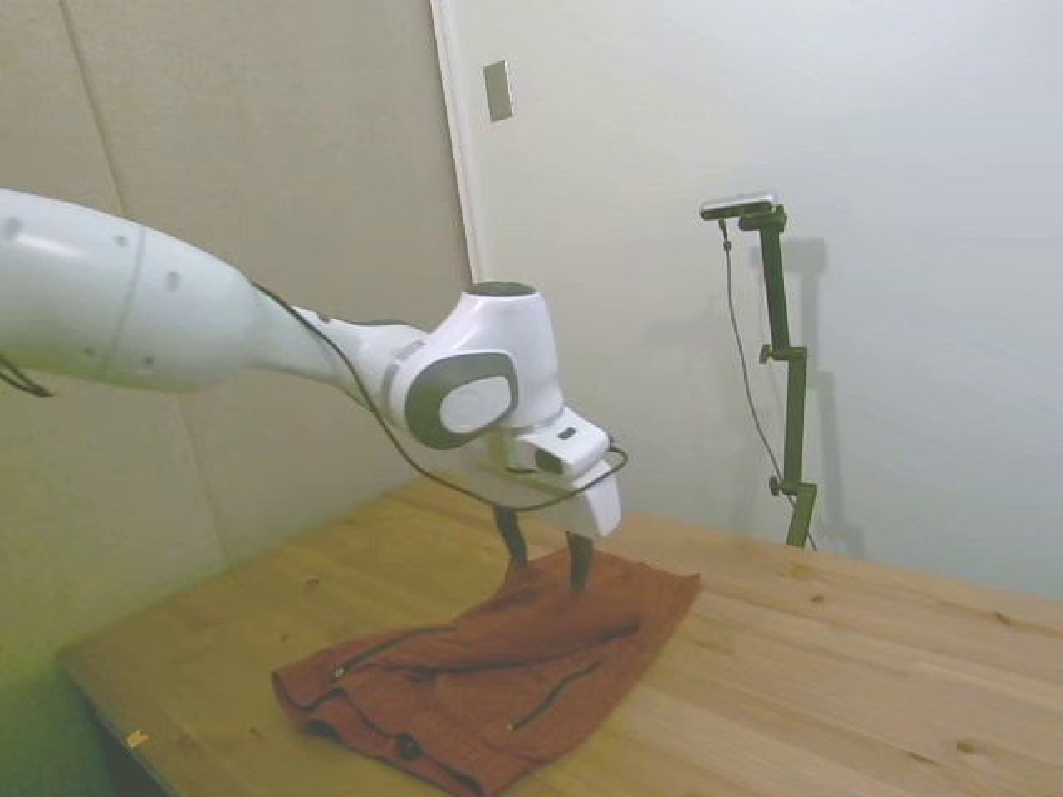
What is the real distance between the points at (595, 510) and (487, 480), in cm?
15.6
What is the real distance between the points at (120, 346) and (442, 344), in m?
0.243
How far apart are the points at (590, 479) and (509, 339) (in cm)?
15.6
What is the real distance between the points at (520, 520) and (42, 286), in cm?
51.5
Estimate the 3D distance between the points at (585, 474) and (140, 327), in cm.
38.7
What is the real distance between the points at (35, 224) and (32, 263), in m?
0.024
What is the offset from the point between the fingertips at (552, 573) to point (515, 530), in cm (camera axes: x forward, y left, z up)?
-0.2, 4.3, 5.1
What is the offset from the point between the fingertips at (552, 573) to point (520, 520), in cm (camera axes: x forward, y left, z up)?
0.2, 3.7, 6.2
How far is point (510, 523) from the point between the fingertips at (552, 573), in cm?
7.6
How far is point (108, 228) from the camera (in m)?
0.405
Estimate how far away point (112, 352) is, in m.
0.406
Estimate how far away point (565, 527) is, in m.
0.688
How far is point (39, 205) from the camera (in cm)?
38.8
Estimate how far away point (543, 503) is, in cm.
68.4
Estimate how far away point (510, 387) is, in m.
0.585
